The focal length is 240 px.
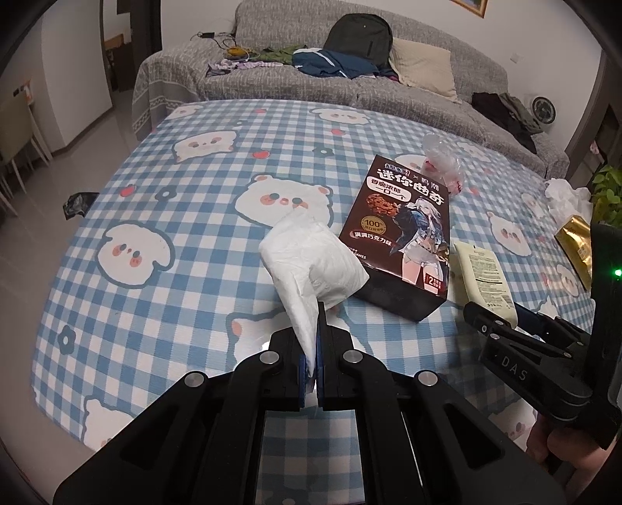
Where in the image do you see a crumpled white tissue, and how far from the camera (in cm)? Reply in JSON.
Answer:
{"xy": [311, 256], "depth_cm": 11.5}

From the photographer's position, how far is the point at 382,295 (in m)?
0.174

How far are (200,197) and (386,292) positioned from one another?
0.692 ft

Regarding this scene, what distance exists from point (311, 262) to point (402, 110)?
0.953 metres

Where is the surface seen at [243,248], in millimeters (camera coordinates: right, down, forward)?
(-58, -6, 207)

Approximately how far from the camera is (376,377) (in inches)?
2.50

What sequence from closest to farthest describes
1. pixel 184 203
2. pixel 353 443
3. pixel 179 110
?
pixel 353 443
pixel 184 203
pixel 179 110

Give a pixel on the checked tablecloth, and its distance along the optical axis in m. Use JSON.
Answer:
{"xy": [155, 194], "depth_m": 0.237}

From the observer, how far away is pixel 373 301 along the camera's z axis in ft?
0.608

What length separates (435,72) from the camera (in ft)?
2.981

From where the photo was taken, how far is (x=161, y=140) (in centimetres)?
31.0

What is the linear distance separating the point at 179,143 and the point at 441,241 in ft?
1.223

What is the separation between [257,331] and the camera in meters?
0.168

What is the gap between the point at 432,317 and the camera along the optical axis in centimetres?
18.7

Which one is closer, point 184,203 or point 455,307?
point 455,307

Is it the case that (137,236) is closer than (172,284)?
No

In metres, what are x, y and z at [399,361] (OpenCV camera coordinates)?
(0.071, 0.083, 0.163)

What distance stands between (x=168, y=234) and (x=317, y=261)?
0.170m

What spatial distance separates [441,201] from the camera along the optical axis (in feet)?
0.694

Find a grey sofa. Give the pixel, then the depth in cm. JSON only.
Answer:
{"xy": [311, 89], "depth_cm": 73.6}
